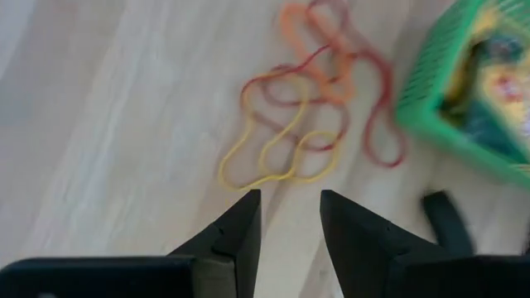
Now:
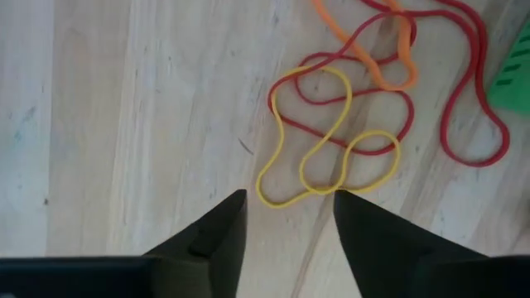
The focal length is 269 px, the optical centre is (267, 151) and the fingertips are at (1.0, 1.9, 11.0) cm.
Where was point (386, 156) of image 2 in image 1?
[328, 153]
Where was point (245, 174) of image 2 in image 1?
[210, 158]
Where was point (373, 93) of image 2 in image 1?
[321, 103]
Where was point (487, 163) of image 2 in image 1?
[393, 166]
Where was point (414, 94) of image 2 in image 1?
[348, 108]
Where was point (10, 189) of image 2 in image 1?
out of view
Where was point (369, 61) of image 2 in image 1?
[321, 77]
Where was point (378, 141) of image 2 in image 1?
[322, 140]
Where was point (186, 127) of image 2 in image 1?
[160, 109]
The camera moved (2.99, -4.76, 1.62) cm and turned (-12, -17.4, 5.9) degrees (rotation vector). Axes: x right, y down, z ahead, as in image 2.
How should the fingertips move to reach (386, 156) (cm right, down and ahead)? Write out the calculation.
Same point in image 1: (328, 153)
Lens distortion: small
With the camera's turn undone = (328, 153) rotated by (12, 17.4, -5.9) degrees = (423, 80)
Disparity in y = 80 - 156 = -76 px
Pixels from centre = 80 - 151 = -71 px
Depth = (focal length * move down - pixels from centre * move ahead) / disparity = (269 * (-4.76) - (-71) * 1.62) / (-76) = (-1280.44 - (-115.02)) / (-76) = -1165.42 / (-76) = 15.3 cm
Right of the camera = (x - centre x) * depth / focal length = (386 - 267) * 15.3 / 269 = 6.8 cm
Down from the camera = (y - centre y) * depth / focal length = (156 - 151) * 15.3 / 269 = 0.3 cm
From the fingertips = (right, down, depth) - fingertips = (6.8, 0.3, 15.3) - (1.0, 1.9, 11.0) = (5.8, -1.6, 4.3) cm
Between the fingers? no
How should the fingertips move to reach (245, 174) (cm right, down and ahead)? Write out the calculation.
Same point in image 1: (210, 158)
Lens distortion: small
With the camera's turn undone = (210, 158) rotated by (12, 17.4, -5.9) degrees = (291, 103)
Disparity in y = 103 - 174 = -71 px
Pixels from centre = 103 - 151 = -48 px
Depth = (focal length * move down - pixels from centre * move ahead) / disparity = (269 * (-4.76) - (-48) * 1.62) / (-71) = (-1280.44 - (-77.76)) / (-71) = -1202.68 / (-71) = 16.9 cm
Right of the camera = (x - centre x) * depth / focal length = (245 - 267) * 16.9 / 269 = -1.4 cm
Down from the camera = (y - centre y) * depth / focal length = (174 - 151) * 16.9 / 269 = 1.4 cm
From the fingertips = (right, down, depth) - fingertips = (-1.4, 1.4, 16.9) - (1.0, 1.9, 11.0) = (-2.4, -0.5, 5.9) cm
Between the fingers? no
